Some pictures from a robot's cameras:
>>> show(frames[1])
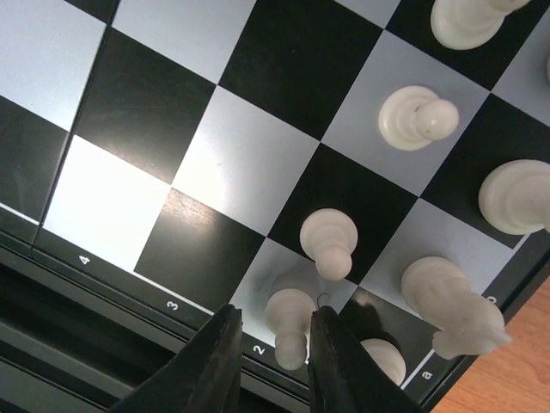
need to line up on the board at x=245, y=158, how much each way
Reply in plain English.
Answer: Getting the TCP in line with the board at x=245, y=158 takes 1.0 centimetres to the left and 4.3 centimetres up.
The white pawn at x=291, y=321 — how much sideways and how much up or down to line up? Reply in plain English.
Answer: In the wrist camera view, aligning the jaws with the white pawn at x=291, y=321 takes a move of 0.4 centimetres to the right and 0.2 centimetres up.
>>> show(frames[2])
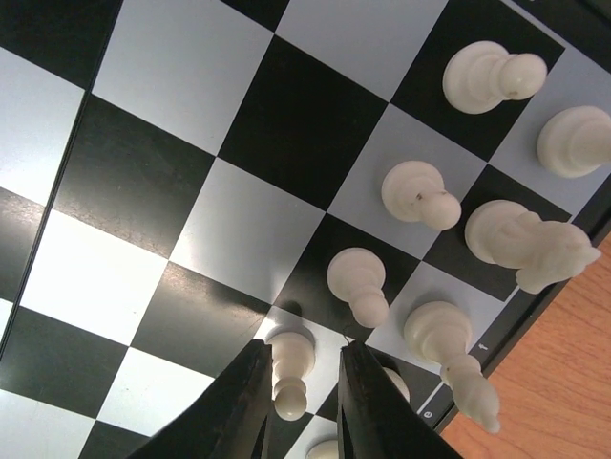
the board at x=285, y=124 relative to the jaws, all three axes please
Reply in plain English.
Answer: To bring the fingertips to the board at x=285, y=124, the gripper must move 0.6 centimetres to the left, 5.5 centimetres up and 2.2 centimetres forward.
